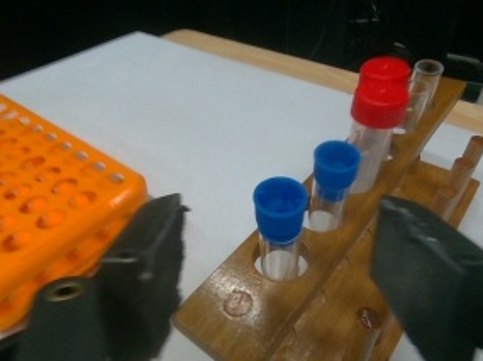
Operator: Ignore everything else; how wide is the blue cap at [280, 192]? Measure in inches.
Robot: 0.5 in
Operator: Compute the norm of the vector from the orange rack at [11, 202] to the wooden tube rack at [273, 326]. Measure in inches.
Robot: 7.9 in
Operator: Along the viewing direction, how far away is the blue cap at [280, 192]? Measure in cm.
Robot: 9.9 cm
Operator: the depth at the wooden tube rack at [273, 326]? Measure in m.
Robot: 0.123 m
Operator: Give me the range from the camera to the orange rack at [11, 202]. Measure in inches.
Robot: 9.3 in
